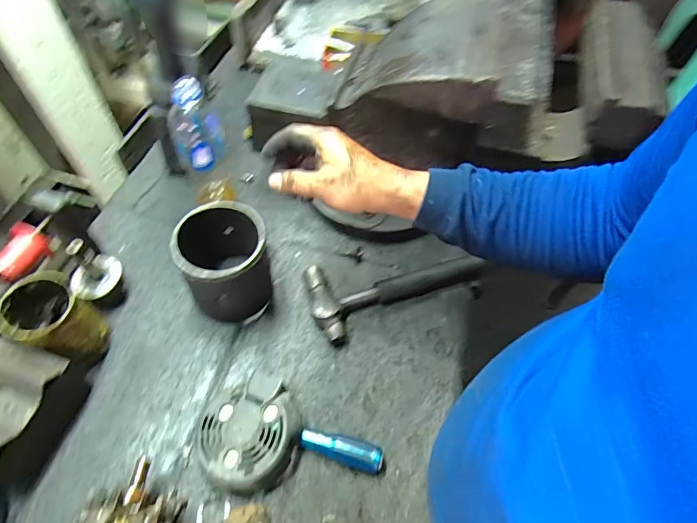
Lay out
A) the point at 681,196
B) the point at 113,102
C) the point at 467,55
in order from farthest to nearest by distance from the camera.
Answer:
the point at 113,102, the point at 467,55, the point at 681,196

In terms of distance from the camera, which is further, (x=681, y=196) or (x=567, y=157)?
(x=567, y=157)

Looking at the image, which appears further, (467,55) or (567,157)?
(567,157)

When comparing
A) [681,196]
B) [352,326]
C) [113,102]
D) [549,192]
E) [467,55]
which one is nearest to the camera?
[681,196]

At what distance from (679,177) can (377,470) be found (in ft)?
1.267

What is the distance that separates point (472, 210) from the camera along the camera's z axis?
41.6 centimetres

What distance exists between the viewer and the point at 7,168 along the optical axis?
2.950 feet

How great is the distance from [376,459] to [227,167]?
49.4cm

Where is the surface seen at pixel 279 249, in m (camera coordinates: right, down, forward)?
(-0.105, -0.018, 0.638)

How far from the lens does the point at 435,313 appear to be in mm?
585

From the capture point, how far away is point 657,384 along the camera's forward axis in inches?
7.99

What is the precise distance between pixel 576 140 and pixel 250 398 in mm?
506

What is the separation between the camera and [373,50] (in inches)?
22.79

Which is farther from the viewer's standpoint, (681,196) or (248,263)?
(248,263)

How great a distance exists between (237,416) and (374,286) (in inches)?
9.25

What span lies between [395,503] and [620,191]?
376 mm

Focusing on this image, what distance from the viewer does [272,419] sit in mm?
462

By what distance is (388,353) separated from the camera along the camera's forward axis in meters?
0.548

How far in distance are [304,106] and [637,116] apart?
1.227ft

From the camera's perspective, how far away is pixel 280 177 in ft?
1.435

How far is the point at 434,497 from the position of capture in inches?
12.25

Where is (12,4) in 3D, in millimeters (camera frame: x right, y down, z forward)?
(-455, -348, 550)

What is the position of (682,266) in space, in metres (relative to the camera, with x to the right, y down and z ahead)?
(0.150, 0.002, 0.202)
